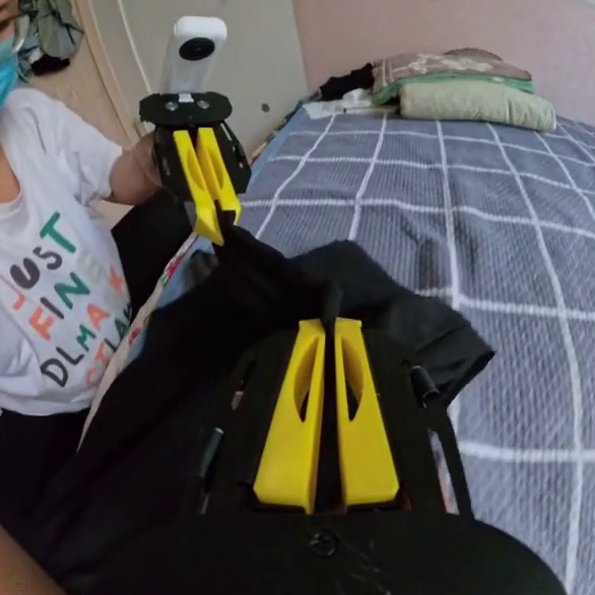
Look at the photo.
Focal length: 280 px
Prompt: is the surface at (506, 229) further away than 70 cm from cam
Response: No.

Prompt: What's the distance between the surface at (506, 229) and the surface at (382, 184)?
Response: Around 22.8 cm.

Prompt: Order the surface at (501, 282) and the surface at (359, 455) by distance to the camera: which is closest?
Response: The surface at (359, 455).

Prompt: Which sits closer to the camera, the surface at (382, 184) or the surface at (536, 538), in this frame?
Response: The surface at (536, 538).

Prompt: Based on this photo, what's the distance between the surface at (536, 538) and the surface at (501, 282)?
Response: Around 29.3 cm.

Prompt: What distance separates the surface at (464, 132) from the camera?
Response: Around 58.5 cm.

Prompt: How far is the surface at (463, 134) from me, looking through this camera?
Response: Around 57.7 cm.

